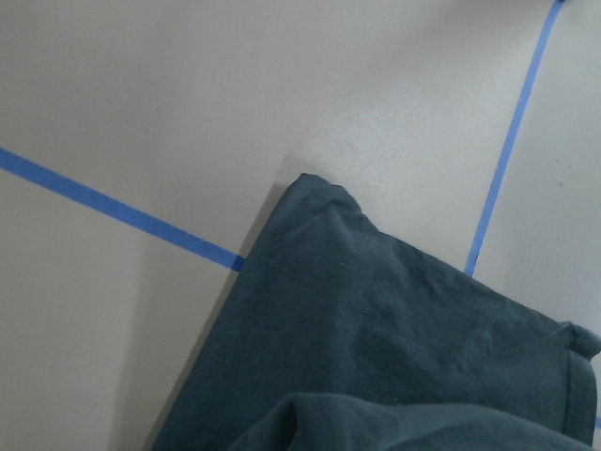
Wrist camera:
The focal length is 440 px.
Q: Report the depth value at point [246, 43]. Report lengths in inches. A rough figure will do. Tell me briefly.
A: Roughly 11 inches from the viewpoint.
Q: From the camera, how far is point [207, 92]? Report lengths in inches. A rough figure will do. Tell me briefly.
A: About 11 inches from the camera.
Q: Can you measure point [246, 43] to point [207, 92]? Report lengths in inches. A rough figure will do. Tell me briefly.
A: Roughly 2 inches.
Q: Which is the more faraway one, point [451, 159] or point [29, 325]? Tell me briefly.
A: point [451, 159]
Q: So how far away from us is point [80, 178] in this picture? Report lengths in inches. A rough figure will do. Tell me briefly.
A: I'd estimate 10 inches.
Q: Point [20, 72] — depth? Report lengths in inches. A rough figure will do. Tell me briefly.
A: Point [20, 72] sits about 9 inches away.
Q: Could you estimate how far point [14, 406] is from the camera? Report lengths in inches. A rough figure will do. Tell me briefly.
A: Approximately 9 inches.
